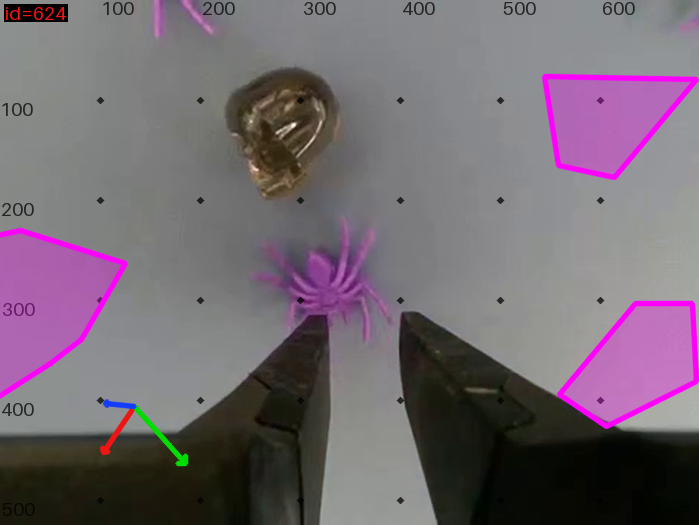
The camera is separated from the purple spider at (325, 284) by 10.9 cm.
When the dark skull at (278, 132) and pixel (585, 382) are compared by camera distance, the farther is pixel (585, 382).
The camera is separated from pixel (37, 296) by 10.0 cm.
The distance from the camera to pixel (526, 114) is 10.0 cm.
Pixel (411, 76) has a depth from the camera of 9.4 cm.
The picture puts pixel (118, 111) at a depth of 8.8 cm.
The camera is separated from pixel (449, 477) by 7.8 cm.
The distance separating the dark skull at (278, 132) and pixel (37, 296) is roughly 6.6 cm.
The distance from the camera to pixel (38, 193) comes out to 9.2 cm.
